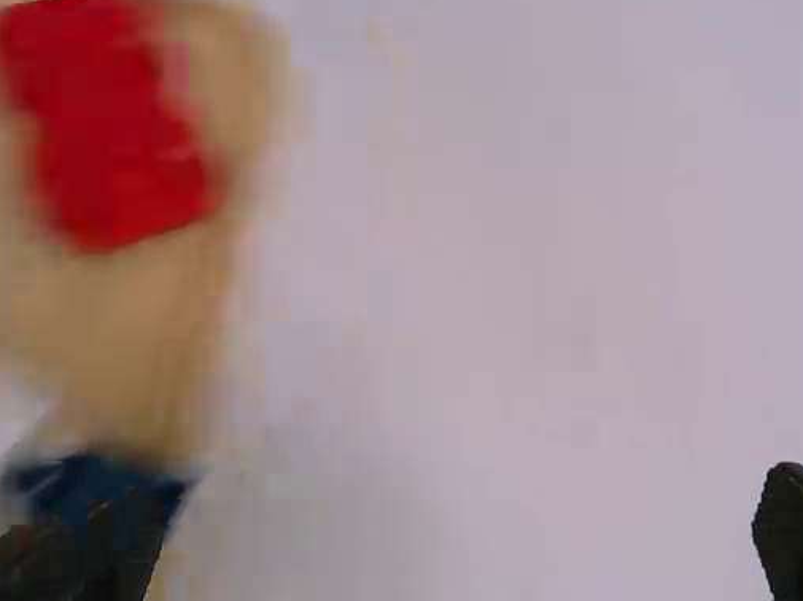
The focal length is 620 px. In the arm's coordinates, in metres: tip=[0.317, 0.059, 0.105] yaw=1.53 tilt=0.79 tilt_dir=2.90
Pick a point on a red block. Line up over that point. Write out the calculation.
Red block: pixel (112, 127)
Where the gripper would land: (382, 489)
Error right in the picture ≈ -0.105 m
Error up in the picture ≈ 0.126 m
Picture right, in the arm's axes = (cos(yaw), sin(yaw)) = (cos(1.53), sin(1.53)) = (0.041, 0.999)
Picture up, in the arm's axes = (-sin(yaw), cos(yaw)) = (-0.999, 0.041)
Move = error right · picture right + error up · picture up = -0.105 · (0.041, 0.999) + 0.126 · (-0.999, 0.041) = (-0.130, -0.100) m
Goal = tip + move = (0.317, 0.059) + (-0.130, -0.100) = (0.187, -0.041) m
Length of the move = √((-0.130)² + (-0.100)²) = 0.164 m
Lined up before moving (within 0.02 m)? 0.164 ≥ 0.02, so no
